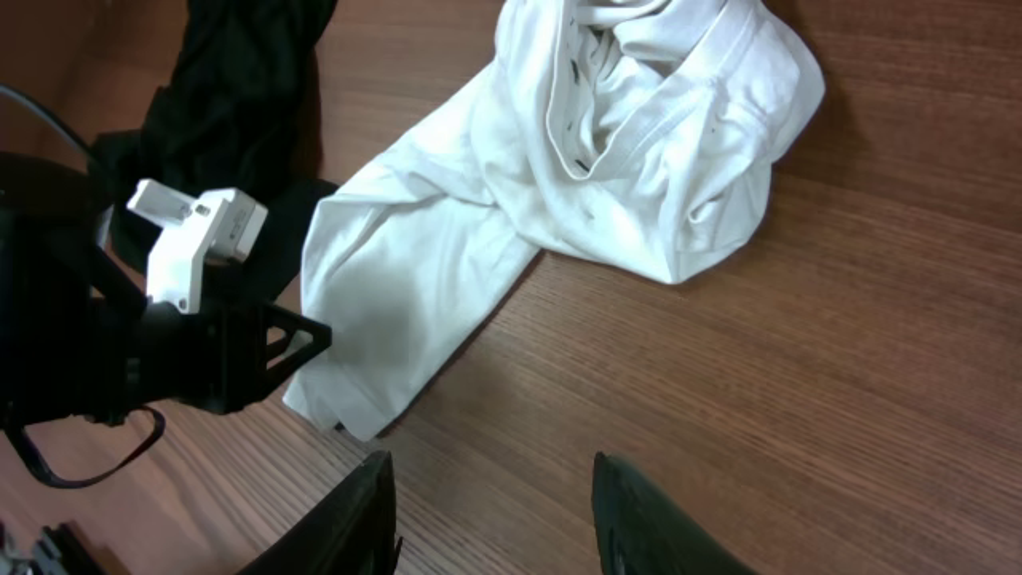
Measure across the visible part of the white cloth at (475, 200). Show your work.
Physical size ~ 36.6 cm
Edge pixels: (302, 288), (798, 38)
Size in the image = sqrt((798 - 302)**2 + (288 - 38)**2) = 555 px
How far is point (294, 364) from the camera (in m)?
0.341
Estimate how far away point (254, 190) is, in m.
0.423
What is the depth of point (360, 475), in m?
0.079
